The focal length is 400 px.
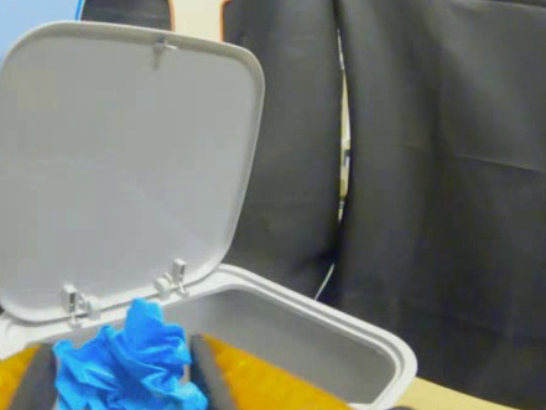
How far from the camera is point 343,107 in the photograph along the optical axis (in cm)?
88.4

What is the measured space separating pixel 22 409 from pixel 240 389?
62 millimetres

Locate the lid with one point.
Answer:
[123,165]

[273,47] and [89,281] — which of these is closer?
[89,281]

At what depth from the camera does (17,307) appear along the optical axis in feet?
0.675

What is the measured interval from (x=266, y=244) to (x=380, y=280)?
28.5 centimetres

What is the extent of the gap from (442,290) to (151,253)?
88.8 cm

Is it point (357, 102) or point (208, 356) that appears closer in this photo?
point (208, 356)

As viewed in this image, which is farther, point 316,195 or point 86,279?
point 316,195

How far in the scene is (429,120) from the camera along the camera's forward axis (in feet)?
2.671

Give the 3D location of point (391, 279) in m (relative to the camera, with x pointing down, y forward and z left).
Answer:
(0.189, 0.870, -0.284)

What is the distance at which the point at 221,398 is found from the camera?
100 millimetres

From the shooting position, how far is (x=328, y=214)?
92.8 cm

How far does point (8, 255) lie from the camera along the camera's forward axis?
7.09 inches

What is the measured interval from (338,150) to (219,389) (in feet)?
2.728

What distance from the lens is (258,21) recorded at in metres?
0.783

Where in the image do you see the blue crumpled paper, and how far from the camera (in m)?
[128, 377], 0.118 m

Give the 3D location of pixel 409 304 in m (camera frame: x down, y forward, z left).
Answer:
(0.270, 0.916, -0.356)

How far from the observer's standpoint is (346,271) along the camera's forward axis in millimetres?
870
